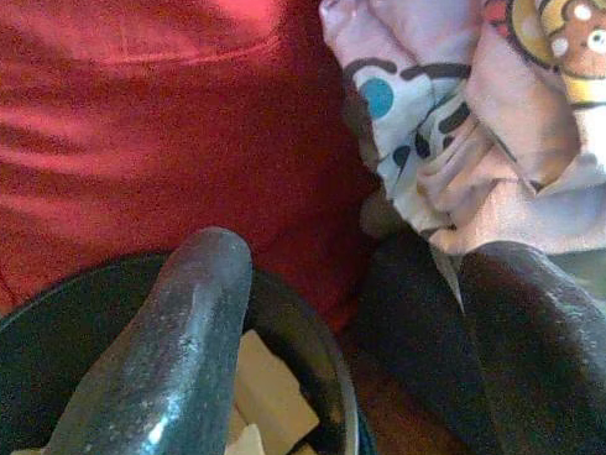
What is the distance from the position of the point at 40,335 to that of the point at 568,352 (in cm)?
43.2

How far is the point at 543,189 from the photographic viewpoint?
0.891 ft

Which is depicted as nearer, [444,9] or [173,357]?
[173,357]

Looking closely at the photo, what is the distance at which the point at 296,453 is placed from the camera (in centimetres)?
41.8

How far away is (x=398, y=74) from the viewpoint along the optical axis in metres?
0.324

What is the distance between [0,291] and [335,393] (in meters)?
0.273

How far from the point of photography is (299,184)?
1.528ft

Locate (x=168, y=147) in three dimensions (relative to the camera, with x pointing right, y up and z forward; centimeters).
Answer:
(-9.5, 5.7, 35.8)

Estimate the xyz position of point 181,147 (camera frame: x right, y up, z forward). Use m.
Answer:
(-0.088, 0.058, 0.364)

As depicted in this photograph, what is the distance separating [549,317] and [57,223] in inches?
13.98

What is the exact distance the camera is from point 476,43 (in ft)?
1.027

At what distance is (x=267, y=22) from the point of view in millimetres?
334

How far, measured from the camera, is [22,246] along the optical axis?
1.194 feet

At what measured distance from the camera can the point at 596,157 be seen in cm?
23.6

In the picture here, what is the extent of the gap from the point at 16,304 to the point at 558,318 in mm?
438

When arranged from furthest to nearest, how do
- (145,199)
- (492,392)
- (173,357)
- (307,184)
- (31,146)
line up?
(307,184), (145,199), (31,146), (492,392), (173,357)

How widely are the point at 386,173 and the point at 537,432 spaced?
1.040 ft

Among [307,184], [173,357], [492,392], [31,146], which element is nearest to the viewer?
[173,357]

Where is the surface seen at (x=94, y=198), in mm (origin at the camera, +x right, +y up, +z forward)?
(-147, 21, 357)

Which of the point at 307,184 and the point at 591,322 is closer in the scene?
the point at 591,322

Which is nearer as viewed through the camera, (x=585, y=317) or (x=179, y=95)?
(x=585, y=317)

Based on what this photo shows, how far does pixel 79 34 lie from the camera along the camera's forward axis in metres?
0.259

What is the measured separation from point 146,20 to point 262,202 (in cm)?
20.8
